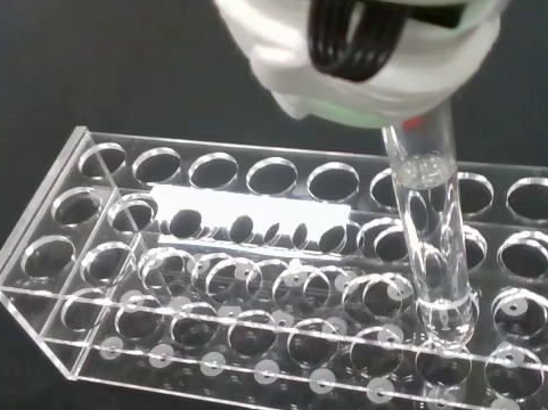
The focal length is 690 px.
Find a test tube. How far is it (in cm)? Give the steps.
Location: (434, 238)
Edges: (403, 230), (462, 223)
Apparent size = √((462 - 403)² + (230 - 223)²) = 59 px
Actual size ≈ 1.7 cm
Distance = focal length · actual size / apparent size = 690 · 1.7 / 59 = 19.9 cm
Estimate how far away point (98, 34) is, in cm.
44.4
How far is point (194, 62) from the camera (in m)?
0.415
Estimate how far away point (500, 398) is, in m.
0.259
